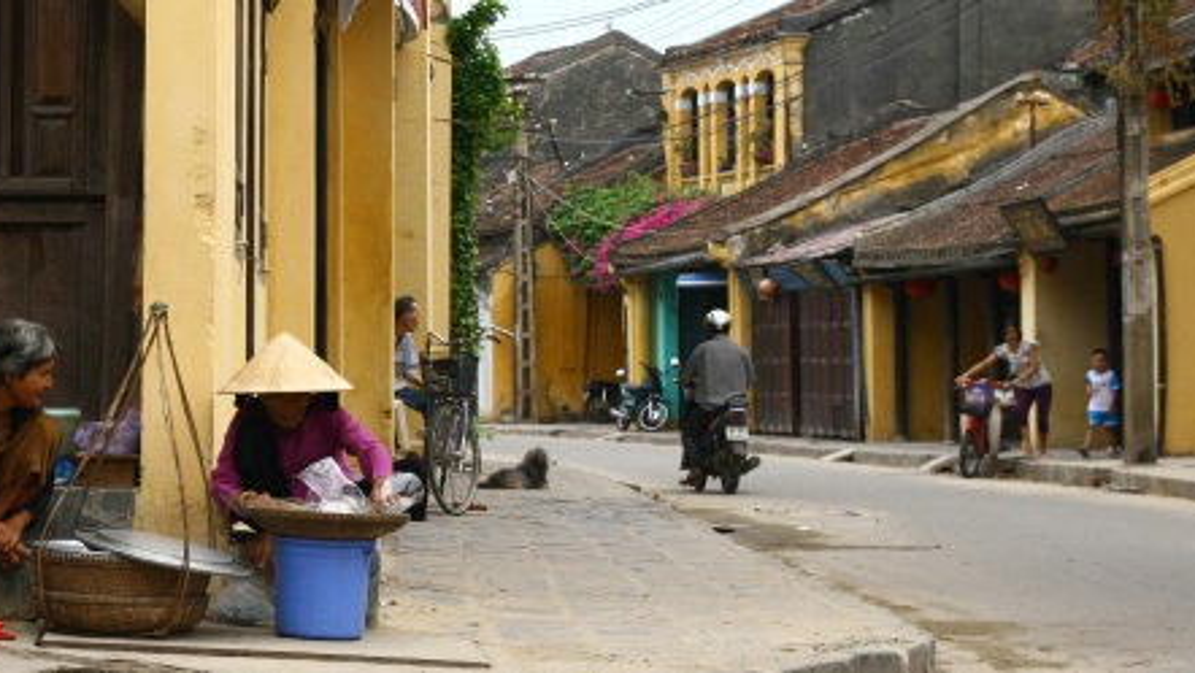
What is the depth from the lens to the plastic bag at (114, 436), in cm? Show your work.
Edge pixels: (74, 433), (141, 433)
Actual span across the line of sight ≈ 24.8 cm
Span in the image = 141 − 74 = 67 px
Focal length ≈ 2290 px
Depth = focal length × actual span / span in the image = 2290 × 24.8 / 67 = 847.6 cm
